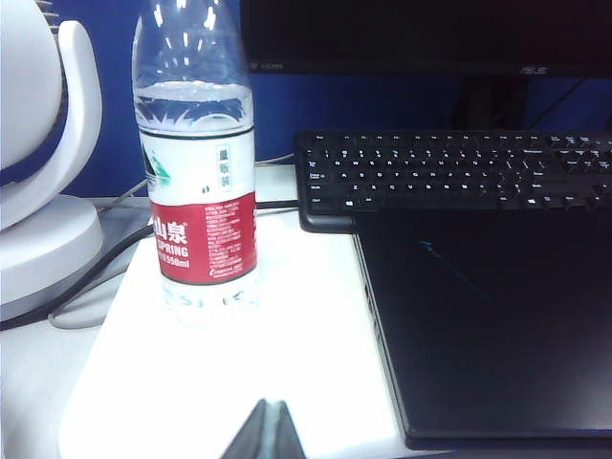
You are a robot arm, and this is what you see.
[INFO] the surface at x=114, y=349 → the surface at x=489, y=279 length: 24.5 cm
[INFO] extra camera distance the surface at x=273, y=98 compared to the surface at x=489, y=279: 28.3 cm
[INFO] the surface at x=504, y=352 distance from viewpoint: 23.4 cm
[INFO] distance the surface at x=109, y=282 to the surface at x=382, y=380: 28.0 cm
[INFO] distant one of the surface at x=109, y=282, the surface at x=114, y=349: the surface at x=109, y=282
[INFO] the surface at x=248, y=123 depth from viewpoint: 24.4 cm
